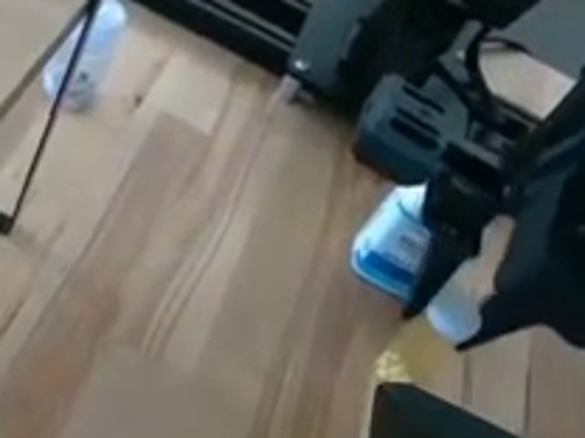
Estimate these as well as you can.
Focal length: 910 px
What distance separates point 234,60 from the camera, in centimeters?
approximately 62cm
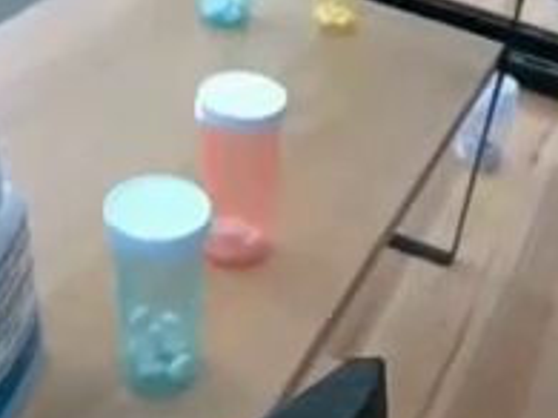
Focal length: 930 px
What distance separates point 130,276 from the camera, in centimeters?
approximately 25cm
